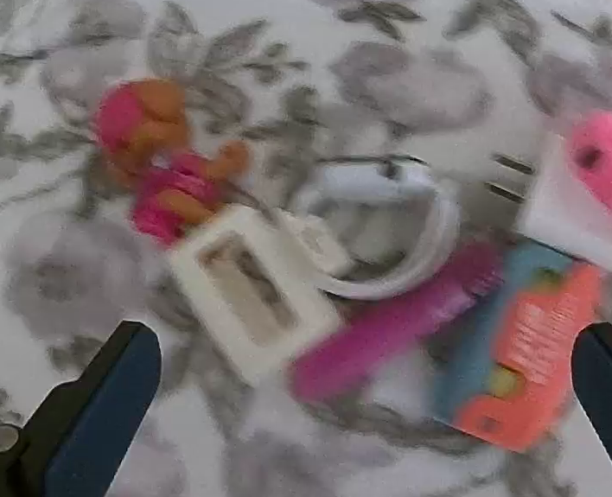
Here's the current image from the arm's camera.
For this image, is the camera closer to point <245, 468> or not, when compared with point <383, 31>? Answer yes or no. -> yes
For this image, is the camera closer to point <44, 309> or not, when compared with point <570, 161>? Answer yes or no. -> no
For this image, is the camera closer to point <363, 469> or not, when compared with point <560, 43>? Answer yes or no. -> yes
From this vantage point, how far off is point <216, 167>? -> 19.8 centimeters
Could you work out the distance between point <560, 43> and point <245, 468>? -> 21.8 centimeters
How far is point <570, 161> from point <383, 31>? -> 10.3 centimeters
